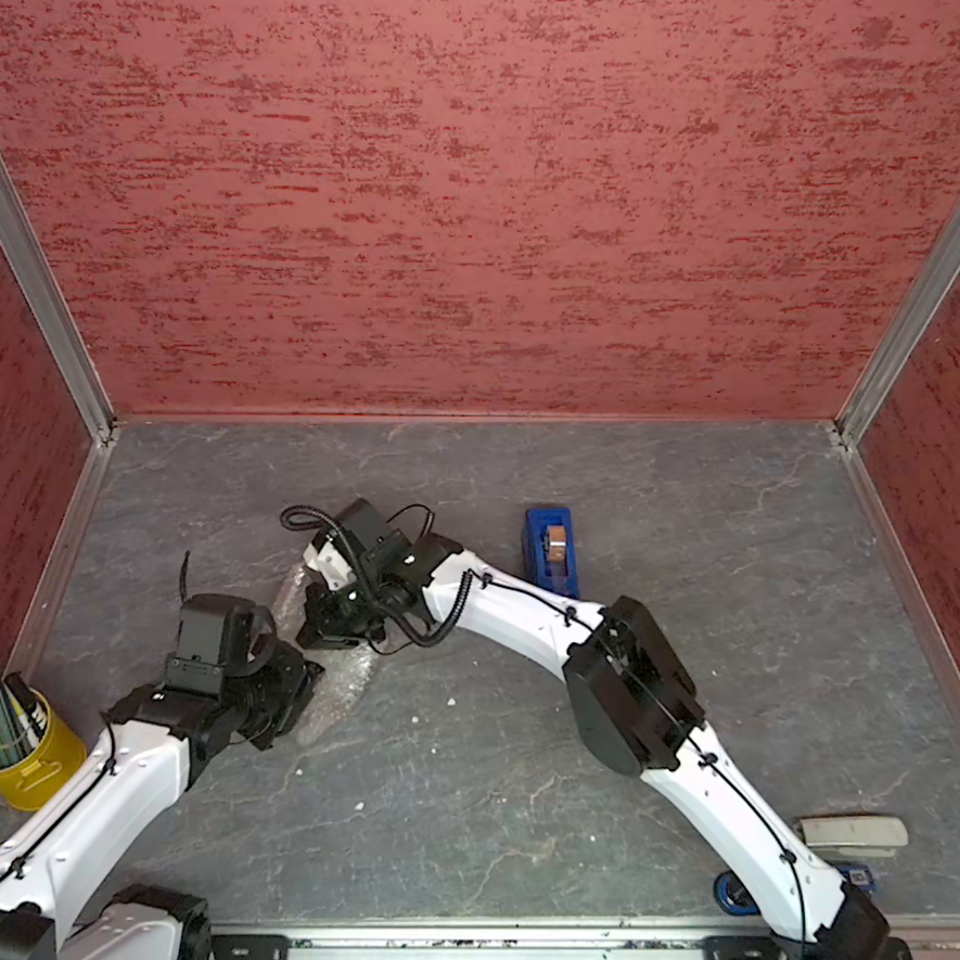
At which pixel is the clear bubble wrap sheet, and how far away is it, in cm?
(343, 672), 93.6 cm
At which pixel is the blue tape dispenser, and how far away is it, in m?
(552, 553), 1.004 m
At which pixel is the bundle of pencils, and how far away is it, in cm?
(5, 722), 80.4 cm
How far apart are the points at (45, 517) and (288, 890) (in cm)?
62.7
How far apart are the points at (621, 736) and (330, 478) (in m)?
0.659
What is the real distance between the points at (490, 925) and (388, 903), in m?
0.108
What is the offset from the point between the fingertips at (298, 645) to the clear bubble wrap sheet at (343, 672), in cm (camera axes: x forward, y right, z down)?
-3.2, 5.9, 2.5
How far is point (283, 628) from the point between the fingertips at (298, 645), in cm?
2.8
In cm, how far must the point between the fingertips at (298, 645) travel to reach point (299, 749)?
13.2
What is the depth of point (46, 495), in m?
1.113
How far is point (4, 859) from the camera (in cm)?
46.1
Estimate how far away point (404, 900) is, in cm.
80.3
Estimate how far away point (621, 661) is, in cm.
69.7
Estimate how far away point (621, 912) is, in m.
0.798
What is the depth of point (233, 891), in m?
0.808
